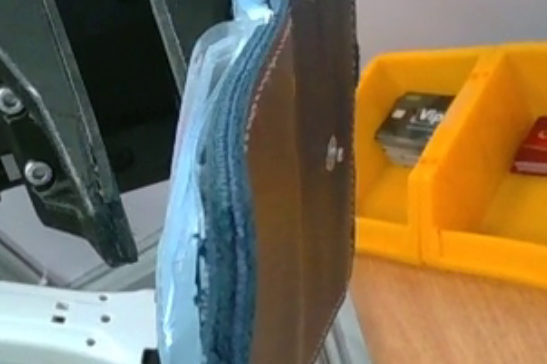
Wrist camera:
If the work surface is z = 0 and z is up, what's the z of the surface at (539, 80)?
It's 5.1cm up.
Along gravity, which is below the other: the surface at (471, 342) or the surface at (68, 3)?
The surface at (471, 342) is lower.
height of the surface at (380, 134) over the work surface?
Its height is 3.5cm.
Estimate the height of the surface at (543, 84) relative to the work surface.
It's 4.7cm up.
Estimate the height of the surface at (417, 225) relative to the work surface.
Its height is 4.8cm.
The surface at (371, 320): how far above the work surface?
It's 0.0cm up.
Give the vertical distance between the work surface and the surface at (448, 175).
It's 6.4cm up.
